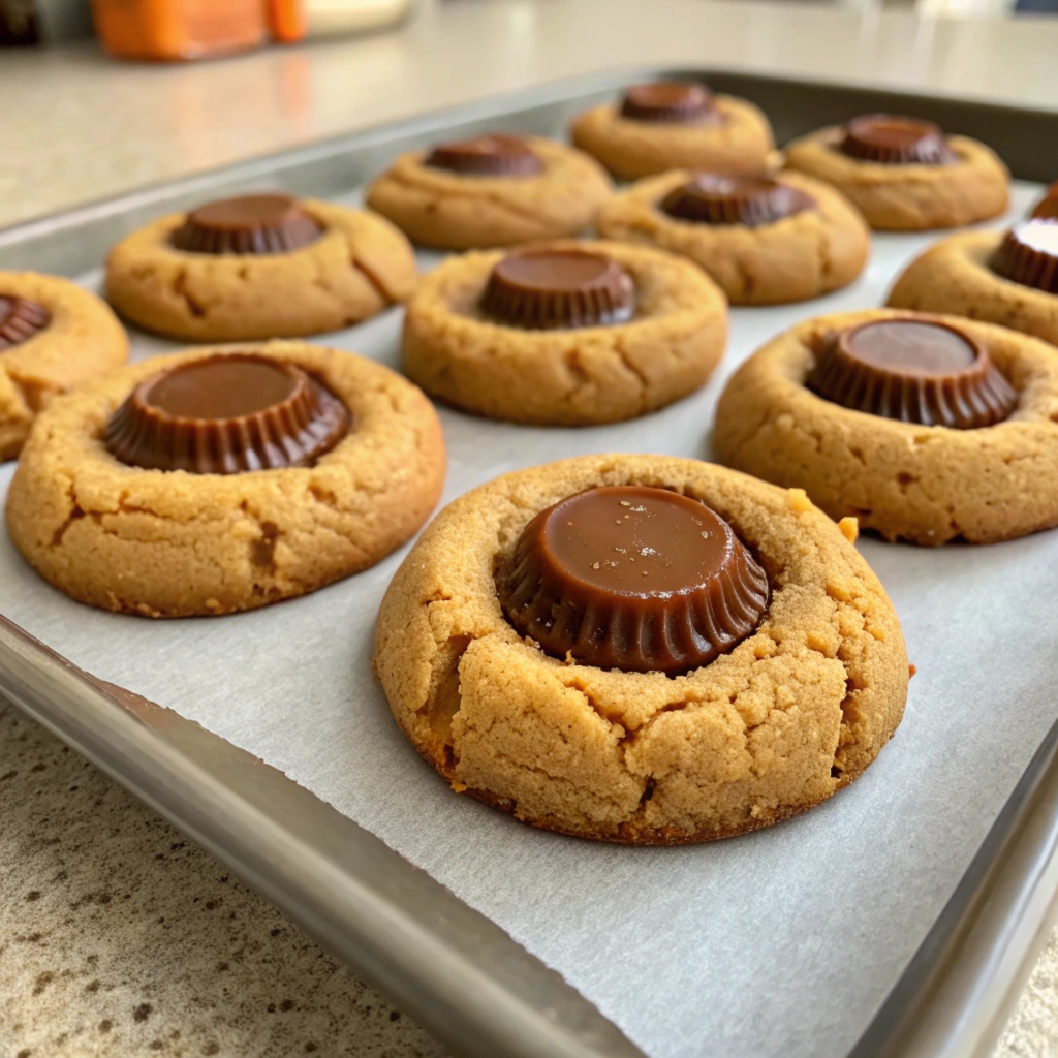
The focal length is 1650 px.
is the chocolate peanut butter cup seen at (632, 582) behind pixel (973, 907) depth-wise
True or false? True.
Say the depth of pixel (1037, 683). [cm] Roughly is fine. About 20 centimeters.
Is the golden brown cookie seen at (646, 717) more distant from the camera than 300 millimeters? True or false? False.
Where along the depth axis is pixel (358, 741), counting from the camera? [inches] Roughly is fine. About 8 inches.
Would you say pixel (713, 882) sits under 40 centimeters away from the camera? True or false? True.
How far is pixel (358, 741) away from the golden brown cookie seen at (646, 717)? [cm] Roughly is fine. About 4 centimeters.
